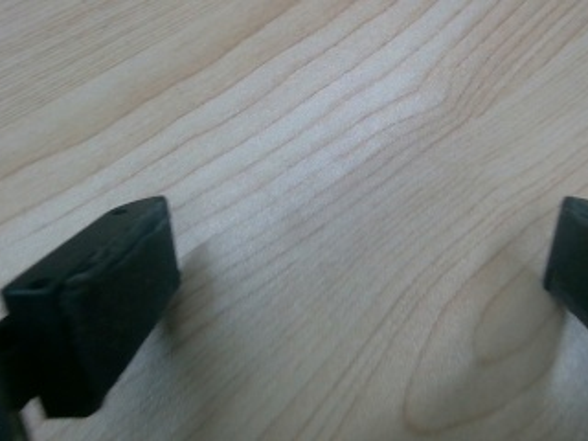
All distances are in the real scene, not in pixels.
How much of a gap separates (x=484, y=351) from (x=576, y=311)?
0.073 ft

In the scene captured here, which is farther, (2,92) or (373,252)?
(2,92)

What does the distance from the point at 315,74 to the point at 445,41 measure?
0.142 ft

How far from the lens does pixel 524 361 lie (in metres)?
0.086

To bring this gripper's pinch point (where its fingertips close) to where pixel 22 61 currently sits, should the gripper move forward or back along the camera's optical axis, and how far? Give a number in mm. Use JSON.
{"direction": "forward", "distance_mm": 21}

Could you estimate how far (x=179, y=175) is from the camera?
112 millimetres

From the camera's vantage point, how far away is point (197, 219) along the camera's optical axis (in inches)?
4.17

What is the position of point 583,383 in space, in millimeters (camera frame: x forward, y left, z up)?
(83, -65, -37)

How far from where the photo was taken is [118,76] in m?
0.127

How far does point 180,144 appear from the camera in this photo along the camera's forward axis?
115 millimetres

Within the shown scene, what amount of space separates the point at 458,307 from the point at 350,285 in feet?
0.086

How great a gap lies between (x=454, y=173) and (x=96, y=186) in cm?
9.6

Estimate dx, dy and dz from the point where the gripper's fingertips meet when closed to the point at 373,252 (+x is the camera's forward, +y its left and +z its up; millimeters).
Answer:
(-12, 0, -6)

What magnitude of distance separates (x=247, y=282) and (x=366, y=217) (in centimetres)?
3.4

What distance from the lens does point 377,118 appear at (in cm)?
11.4

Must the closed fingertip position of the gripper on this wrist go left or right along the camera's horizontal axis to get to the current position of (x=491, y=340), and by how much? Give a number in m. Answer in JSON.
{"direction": "right", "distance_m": 0.025}

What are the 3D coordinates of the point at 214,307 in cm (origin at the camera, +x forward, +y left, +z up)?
(9.7, 1.9, -2.1)

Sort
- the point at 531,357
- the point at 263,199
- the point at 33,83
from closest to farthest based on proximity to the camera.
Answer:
the point at 531,357, the point at 263,199, the point at 33,83

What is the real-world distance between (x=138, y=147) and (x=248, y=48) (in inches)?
1.79

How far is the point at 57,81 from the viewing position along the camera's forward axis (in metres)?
0.127

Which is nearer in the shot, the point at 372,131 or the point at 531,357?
the point at 531,357

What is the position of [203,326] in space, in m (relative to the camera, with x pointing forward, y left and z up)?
(0.095, 0.021, -0.025)

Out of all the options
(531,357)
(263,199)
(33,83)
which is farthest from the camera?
(33,83)

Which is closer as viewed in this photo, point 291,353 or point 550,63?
point 291,353

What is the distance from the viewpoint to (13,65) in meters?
0.131

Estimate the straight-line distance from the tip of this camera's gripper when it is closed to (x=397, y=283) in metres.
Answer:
0.021

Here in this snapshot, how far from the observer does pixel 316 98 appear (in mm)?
118
